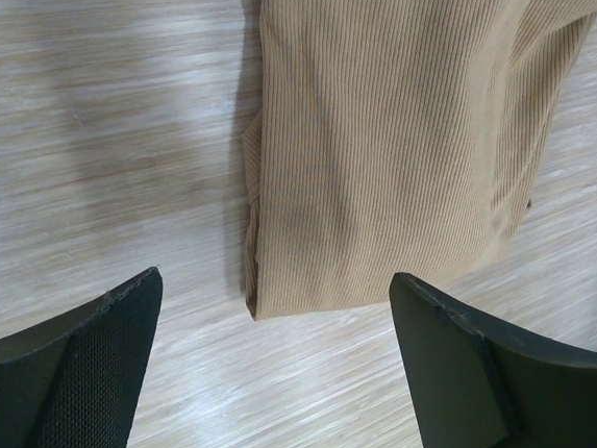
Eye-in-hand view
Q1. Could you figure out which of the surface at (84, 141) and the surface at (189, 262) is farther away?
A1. the surface at (189, 262)

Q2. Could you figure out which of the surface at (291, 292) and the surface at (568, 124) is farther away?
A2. the surface at (568, 124)

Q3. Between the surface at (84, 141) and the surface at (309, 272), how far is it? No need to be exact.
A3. approximately 10 cm

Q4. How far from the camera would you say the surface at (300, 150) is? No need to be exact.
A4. approximately 16 cm

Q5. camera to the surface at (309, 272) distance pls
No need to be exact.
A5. approximately 18 cm

